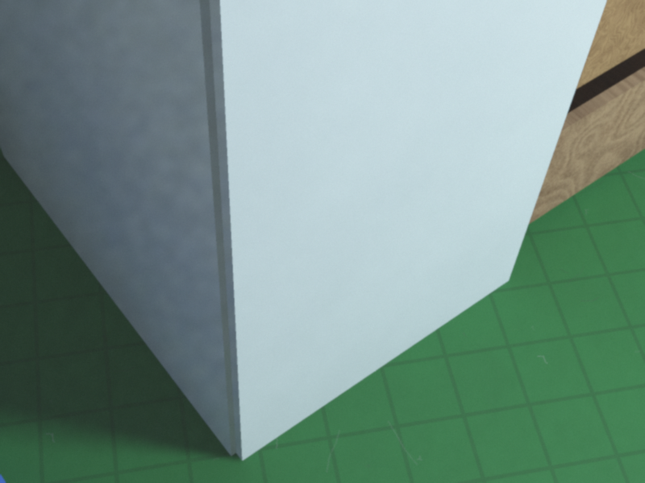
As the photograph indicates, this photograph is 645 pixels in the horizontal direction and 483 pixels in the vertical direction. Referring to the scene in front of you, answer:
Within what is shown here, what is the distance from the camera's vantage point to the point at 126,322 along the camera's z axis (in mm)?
632

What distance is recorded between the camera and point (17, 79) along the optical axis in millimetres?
559

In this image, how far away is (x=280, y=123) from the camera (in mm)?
371

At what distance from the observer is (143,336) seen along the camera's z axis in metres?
0.62

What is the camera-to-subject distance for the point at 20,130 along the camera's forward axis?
2.032 ft

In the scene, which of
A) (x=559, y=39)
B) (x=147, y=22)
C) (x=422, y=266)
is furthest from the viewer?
(x=422, y=266)

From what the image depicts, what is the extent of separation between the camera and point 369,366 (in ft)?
2.00

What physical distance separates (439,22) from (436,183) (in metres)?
0.12

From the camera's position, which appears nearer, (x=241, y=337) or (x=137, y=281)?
(x=241, y=337)

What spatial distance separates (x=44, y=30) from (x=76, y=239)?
203mm

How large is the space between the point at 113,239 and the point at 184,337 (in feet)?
0.23

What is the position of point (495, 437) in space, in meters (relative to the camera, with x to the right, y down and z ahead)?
(0.103, 0.117, 0.597)

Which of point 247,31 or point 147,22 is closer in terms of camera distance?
point 247,31

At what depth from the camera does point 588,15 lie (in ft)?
1.55

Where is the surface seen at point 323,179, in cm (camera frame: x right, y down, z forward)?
(0.1, -2.6, 41.9)

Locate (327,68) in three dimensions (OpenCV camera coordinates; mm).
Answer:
(2, -63, 366)

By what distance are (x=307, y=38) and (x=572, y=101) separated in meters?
0.44

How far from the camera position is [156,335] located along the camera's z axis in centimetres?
58.9

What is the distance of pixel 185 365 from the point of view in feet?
1.85

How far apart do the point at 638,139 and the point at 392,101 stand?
34.7 centimetres

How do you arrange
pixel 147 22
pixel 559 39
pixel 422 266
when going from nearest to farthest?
pixel 147 22
pixel 559 39
pixel 422 266

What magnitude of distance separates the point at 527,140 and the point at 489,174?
1.06 inches

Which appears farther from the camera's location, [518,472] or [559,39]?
[518,472]
